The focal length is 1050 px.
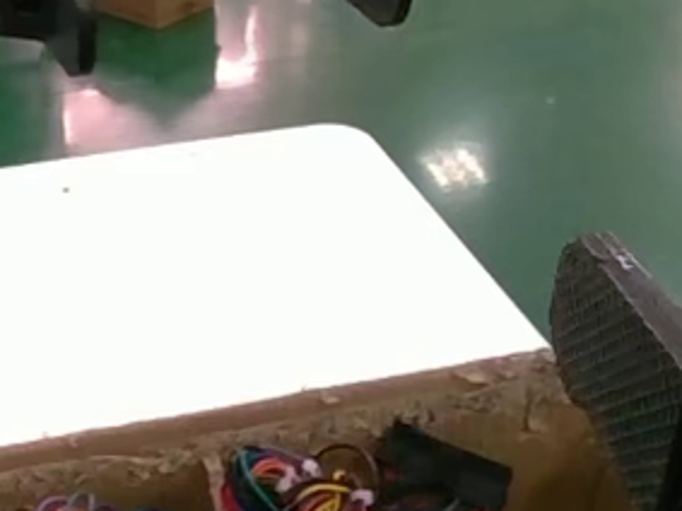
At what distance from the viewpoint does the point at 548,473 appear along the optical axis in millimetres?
489

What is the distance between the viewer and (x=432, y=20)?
3.164m

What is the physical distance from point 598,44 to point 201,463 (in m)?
2.870

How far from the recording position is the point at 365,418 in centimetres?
43.9

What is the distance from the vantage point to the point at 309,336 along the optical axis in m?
0.889

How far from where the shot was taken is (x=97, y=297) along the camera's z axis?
2.979 ft

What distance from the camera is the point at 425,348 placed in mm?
890

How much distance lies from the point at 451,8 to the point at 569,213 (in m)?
1.098

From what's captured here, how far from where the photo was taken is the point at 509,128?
2.676 metres

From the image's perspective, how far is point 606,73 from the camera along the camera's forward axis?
9.672 ft

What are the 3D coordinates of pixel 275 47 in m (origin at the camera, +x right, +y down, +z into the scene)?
(-0.191, -0.590, 2.972)

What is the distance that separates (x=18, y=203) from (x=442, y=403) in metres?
0.680

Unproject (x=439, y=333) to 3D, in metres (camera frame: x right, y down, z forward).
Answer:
(0.077, 0.064, 0.908)

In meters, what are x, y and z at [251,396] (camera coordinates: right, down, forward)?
(-0.072, 0.109, 0.821)

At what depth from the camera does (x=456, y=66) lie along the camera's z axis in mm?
2937

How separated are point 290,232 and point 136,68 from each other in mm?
1940

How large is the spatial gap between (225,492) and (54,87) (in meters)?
2.488

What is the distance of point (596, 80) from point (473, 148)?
516 millimetres
